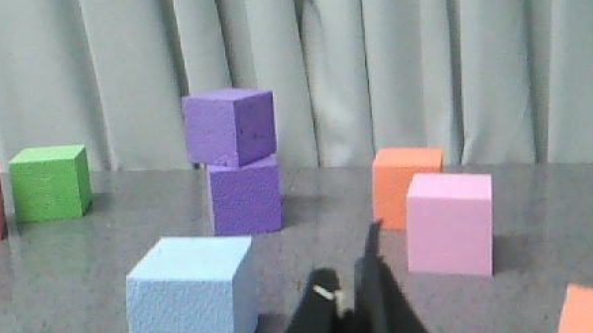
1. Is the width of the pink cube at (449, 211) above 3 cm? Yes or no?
yes
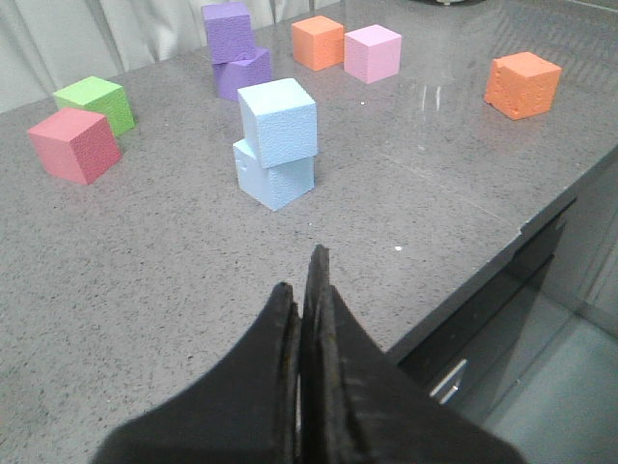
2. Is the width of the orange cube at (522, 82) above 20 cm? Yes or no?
no
